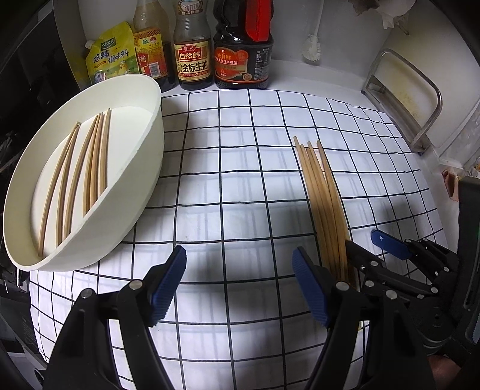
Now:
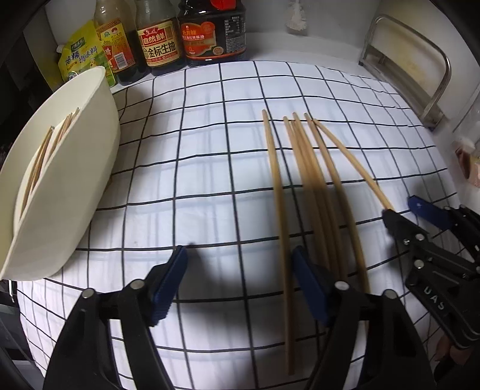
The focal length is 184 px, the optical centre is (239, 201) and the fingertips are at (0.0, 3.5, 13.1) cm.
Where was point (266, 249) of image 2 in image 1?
[291, 243]
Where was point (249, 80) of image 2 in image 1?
[273, 108]
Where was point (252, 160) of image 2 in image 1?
[279, 177]
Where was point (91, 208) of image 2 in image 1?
[142, 207]
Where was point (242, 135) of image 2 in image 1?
[270, 158]
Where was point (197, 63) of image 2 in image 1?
[225, 84]
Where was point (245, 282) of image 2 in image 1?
[276, 267]
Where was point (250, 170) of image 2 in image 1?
[278, 185]
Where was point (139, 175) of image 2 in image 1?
[186, 181]
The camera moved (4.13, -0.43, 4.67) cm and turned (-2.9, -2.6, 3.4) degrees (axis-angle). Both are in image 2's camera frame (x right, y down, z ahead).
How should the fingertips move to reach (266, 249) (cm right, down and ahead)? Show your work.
Same point in image 1: (291, 243)
Lens distortion: small
With the camera's turn undone = (291, 243) rotated by (2.9, 2.6, -3.4) degrees = (302, 230)
Disparity in x = 302 - 266 = 36 px
Pixels from centre = 302 - 239 = 63 px
Depth = (focal length × move right - pixels from centre × move ahead) / disparity = (184 × 4.13 - 63 × 4.67) / 36 = (759.92 - 294.21) / 36 = 465.71 / 36 = 12.9 cm
Right of the camera = (x - centre x) × depth / focal length = (266 - 239) × 12.9 / 184 = 1.9 cm
Down from the camera = (y - centre y) × depth / focal length = (249 - 201) × 12.9 / 184 = 3.4 cm
From the fingertips = (right, down, depth) - fingertips = (1.9, 3.4, 12.9) - (0.0, 3.5, 13.1) = (1.9, -0.1, -0.2) cm
Is that point where the fingertips would close? maybe
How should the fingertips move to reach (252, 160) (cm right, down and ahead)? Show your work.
Same point in image 1: (279, 177)
Lens distortion: small
With the camera's turn undone = (279, 177) rotated by (2.9, 2.6, -3.4) degrees = (286, 165)
Disparity in x = 286 - 252 = 34 px
Pixels from centre = 286 - 239 = 47 px
Depth = (focal length × move right - pixels from centre × move ahead) / disparity = (184 × 4.13 - 47 × 4.67) / 34 = (759.92 - 219.49) / 34 = 540.43 / 34 = 15.9 cm
Right of the camera = (x - centre x) × depth / focal length = (252 - 239) × 15.9 / 184 = 1.1 cm
Down from the camera = (y - centre y) × depth / focal length = (160 - 201) × 15.9 / 184 = -3.5 cm
From the fingertips = (right, down, depth) - fingertips = (1.1, -3.5, 15.9) - (0.0, 3.5, 13.1) = (1.1, -7.0, 2.8) cm
Is that point where the fingertips would close? no
